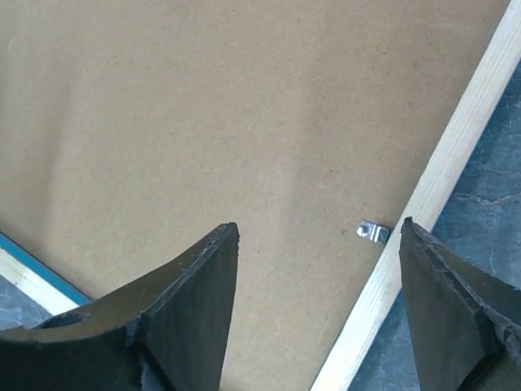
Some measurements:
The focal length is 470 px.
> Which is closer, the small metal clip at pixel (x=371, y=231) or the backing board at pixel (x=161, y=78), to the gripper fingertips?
small metal clip
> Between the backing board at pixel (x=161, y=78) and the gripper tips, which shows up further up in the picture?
the backing board at pixel (x=161, y=78)
